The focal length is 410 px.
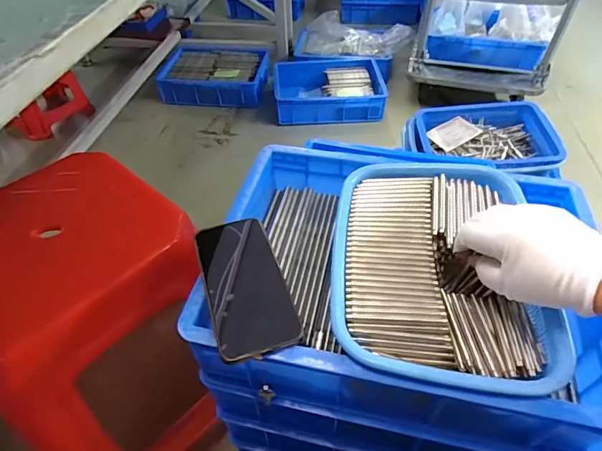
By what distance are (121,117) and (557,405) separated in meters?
1.662

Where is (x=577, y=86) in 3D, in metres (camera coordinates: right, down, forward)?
(1.094, -0.550, 1.635)

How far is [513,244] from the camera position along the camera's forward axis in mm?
354

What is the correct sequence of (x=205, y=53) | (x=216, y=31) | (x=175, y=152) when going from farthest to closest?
1. (x=216, y=31)
2. (x=205, y=53)
3. (x=175, y=152)

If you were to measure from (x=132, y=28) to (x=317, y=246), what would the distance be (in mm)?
1682

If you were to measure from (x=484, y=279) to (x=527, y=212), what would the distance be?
0.076 m

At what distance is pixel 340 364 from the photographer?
0.362m

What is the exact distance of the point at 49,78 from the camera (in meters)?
0.276

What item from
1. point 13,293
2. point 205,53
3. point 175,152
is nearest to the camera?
point 13,293

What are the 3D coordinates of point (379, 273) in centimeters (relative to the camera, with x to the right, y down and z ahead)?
(8.1, 5.0, 42.8)

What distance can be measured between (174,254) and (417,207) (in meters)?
0.306

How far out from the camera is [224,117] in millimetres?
1591

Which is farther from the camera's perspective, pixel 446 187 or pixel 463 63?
pixel 463 63

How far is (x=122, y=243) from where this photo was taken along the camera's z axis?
53.4cm

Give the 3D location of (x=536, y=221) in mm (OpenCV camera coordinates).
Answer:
(212, -4, 374)

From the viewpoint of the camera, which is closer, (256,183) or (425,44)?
(256,183)

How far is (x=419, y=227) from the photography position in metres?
0.475

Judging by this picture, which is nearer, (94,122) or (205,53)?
(94,122)

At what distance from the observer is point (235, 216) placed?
48.8cm

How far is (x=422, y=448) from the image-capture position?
483 mm

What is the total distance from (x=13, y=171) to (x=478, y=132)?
5.197 feet

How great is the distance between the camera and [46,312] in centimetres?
45.3

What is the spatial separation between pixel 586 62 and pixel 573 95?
0.748 ft
